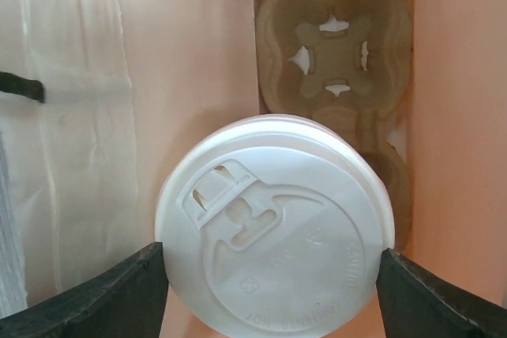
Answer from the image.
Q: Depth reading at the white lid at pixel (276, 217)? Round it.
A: About 13 centimetres.
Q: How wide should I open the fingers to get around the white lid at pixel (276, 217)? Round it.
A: About 8 centimetres.
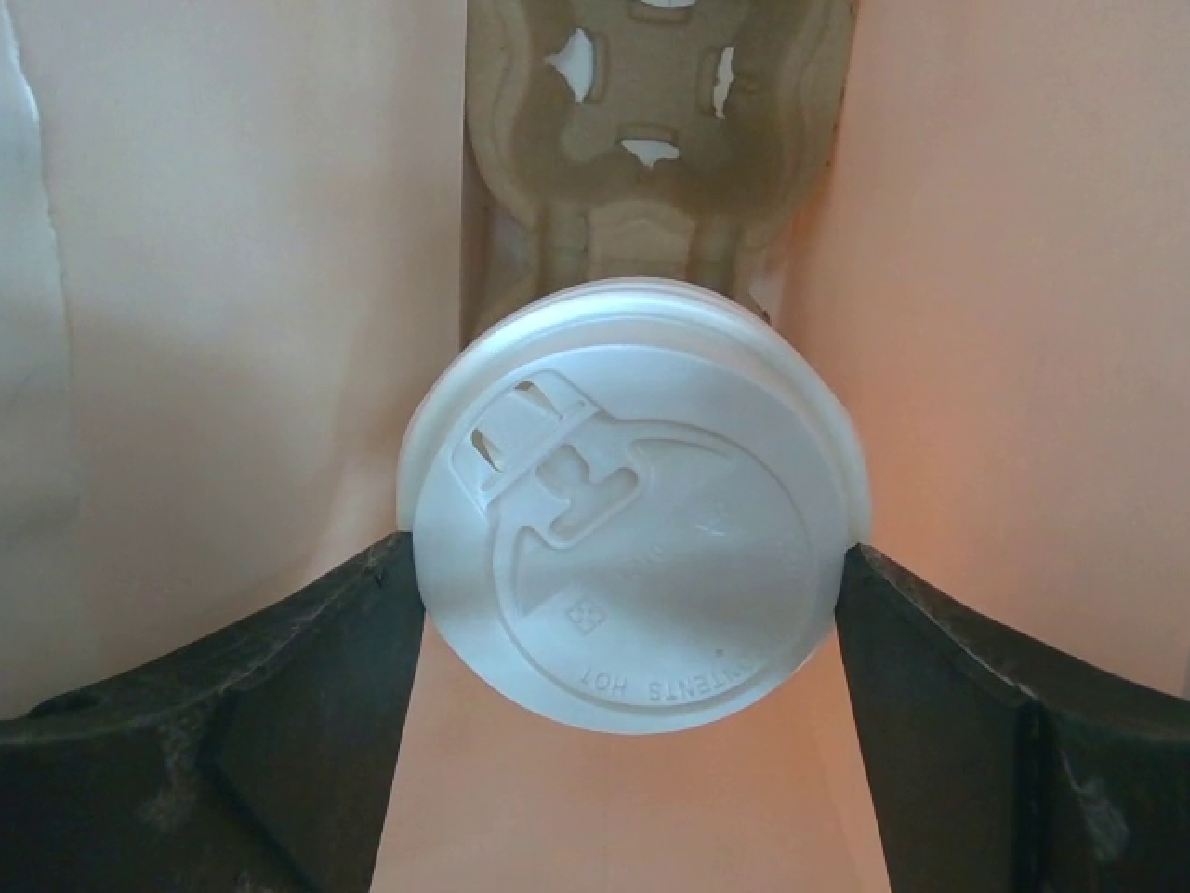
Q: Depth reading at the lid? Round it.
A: About 13 centimetres.
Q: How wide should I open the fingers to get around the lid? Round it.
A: About 8 centimetres.
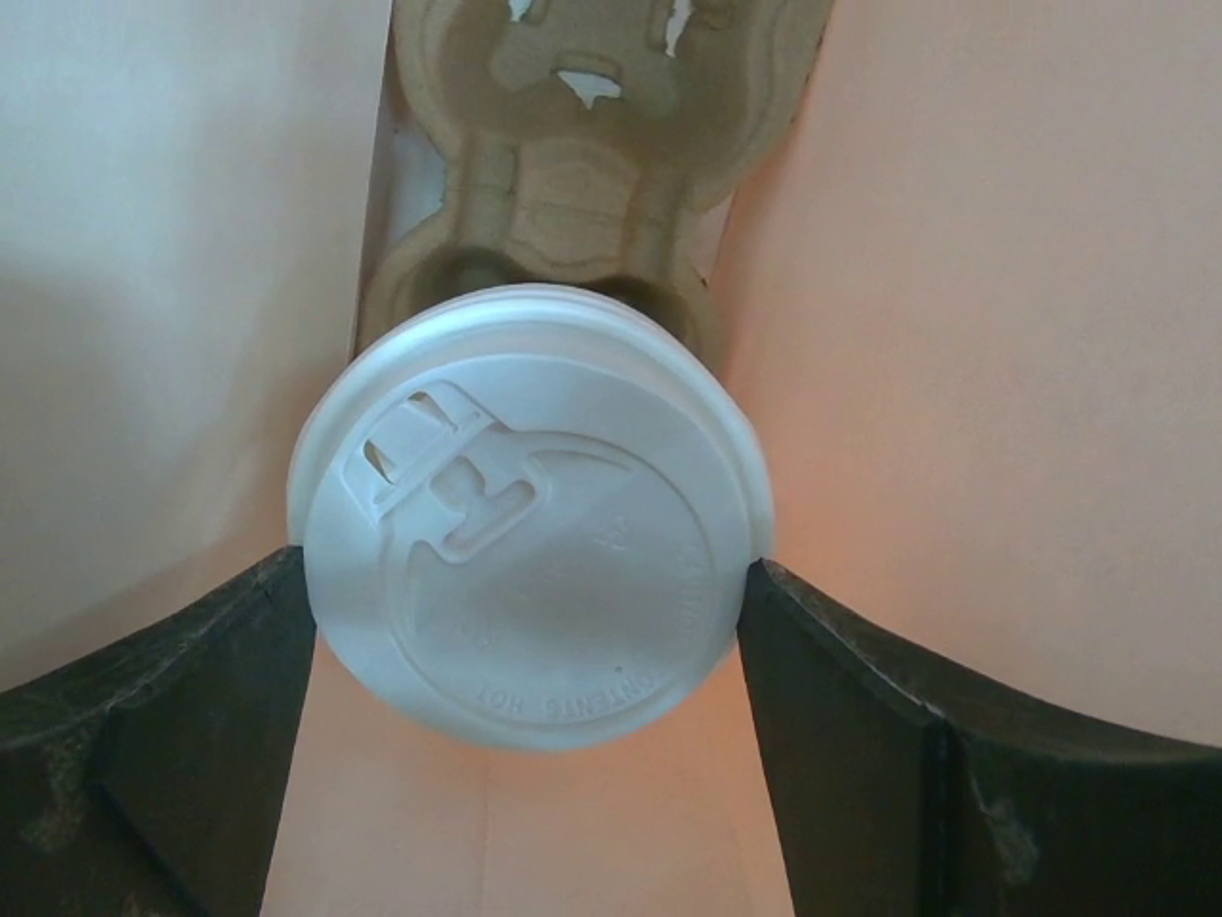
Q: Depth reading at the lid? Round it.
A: About 13 centimetres.
